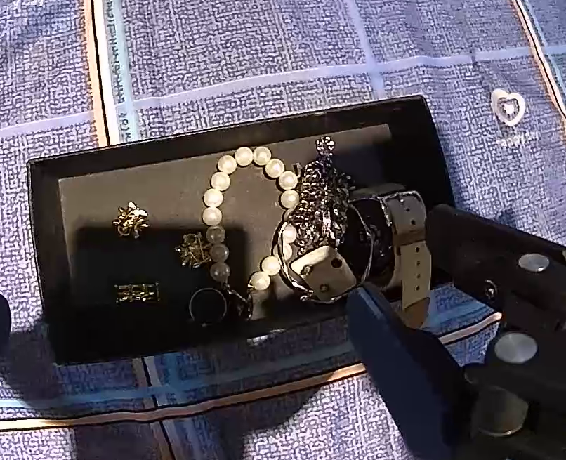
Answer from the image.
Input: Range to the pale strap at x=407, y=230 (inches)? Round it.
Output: Roughly 7 in
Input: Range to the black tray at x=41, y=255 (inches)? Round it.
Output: Roughly 7 in
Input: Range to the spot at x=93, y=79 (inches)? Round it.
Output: Roughly 9 in
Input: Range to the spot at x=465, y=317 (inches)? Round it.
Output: Roughly 10 in
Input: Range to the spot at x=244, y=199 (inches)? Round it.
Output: Roughly 9 in
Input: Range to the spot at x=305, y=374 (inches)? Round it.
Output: Roughly 9 in
